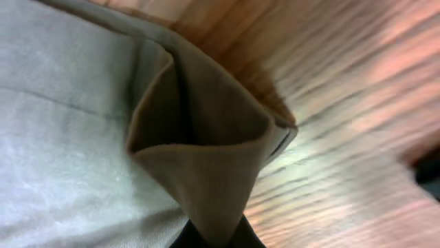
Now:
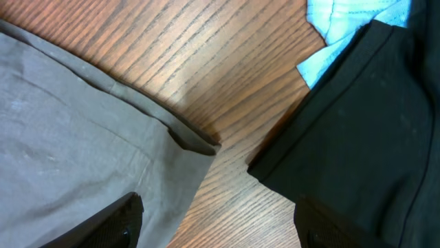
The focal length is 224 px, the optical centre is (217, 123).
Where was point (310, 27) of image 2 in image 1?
out of view
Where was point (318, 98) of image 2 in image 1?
out of view
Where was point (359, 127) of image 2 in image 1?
out of view
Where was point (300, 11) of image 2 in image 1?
out of view
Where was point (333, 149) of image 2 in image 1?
out of view
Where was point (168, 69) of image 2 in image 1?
out of view
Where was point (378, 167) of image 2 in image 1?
out of view
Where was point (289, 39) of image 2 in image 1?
out of view
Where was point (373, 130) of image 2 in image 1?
out of view
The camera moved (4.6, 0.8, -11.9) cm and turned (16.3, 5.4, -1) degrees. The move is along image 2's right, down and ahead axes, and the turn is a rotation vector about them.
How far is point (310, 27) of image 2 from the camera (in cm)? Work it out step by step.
Match in image 1: out of view, so can't triangulate
Estimated depth ≈ 17.6 cm
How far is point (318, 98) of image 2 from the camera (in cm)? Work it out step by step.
Match in image 1: out of view, so can't triangulate
Estimated depth ≈ 18.1 cm
